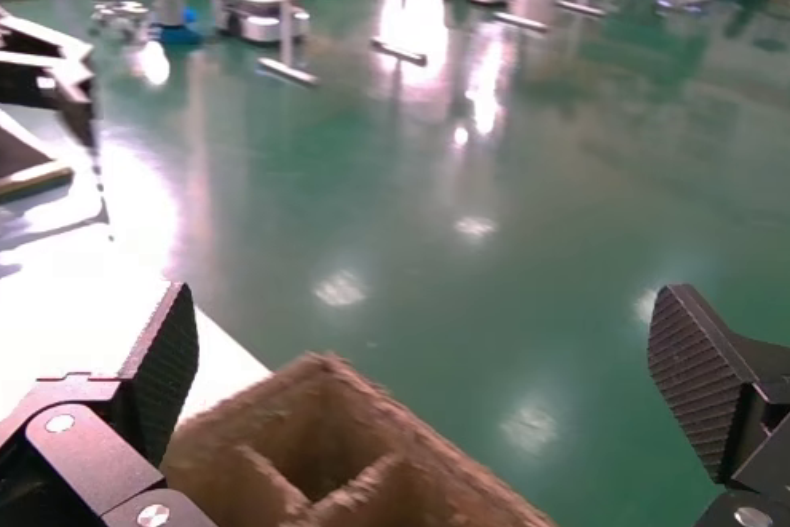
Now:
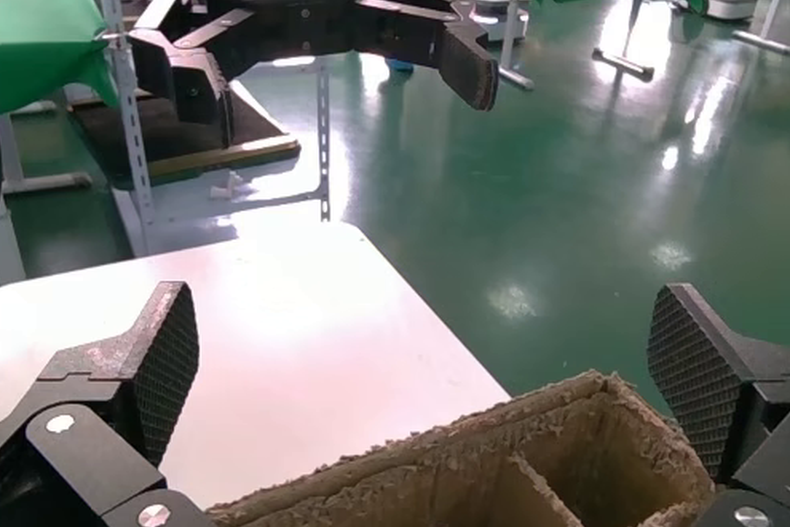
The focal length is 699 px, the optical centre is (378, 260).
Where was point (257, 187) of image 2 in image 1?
[31, 220]
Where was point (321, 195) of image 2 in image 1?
[103, 219]
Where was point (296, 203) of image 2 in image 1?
[75, 230]
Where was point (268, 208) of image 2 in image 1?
[45, 239]
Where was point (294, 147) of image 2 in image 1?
[66, 173]
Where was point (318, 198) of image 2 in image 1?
[100, 222]
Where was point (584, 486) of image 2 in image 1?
[328, 459]
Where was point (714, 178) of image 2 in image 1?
[502, 149]
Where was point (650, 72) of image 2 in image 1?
[424, 58]
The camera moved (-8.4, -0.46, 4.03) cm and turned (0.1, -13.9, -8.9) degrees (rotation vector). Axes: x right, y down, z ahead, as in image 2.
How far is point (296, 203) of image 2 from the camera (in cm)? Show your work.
Same point in image 1: (75, 230)
Lens distortion: small
With the camera's turn undone = (75, 230) rotated by (-0.1, 13.9, 8.9) degrees = (267, 203)
Disparity in x = 267 - 296 = -29 px
Pixels from centre = 267 - 378 = -111 px
Depth = (focal length × move right - pixels from centre × move ahead) / disparity = (699 × (-8.4) - (-111) × 4.03) / (-29) = (-5871.6 - (-447.33)) / (-29) = -5424.27 / (-29) = 187.0 cm
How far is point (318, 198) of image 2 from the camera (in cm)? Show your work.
Same point in image 1: (100, 222)
Lens distortion: small
With the camera's turn undone = (100, 222) rotated by (-0.1, 13.9, 8.9) degrees = (290, 198)
Disparity in x = 290 - 318 = -28 px
Pixels from centre = 290 - 378 = -88 px
Depth = (focal length × move right - pixels from centre × move ahead) / disparity = (699 × (-8.4) - (-88) × 4.03) / (-28) = (-5871.6 - (-354.64)) / (-28) = -5516.96 / (-28) = 197.0 cm
